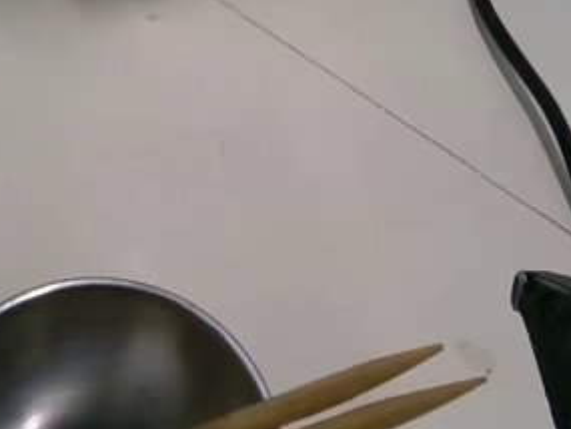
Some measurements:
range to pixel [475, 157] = 31 cm.
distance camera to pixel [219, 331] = 16 cm.
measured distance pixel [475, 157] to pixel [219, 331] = 18 cm.
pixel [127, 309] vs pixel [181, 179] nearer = Pixel [127, 309].
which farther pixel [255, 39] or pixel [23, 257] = Pixel [255, 39].
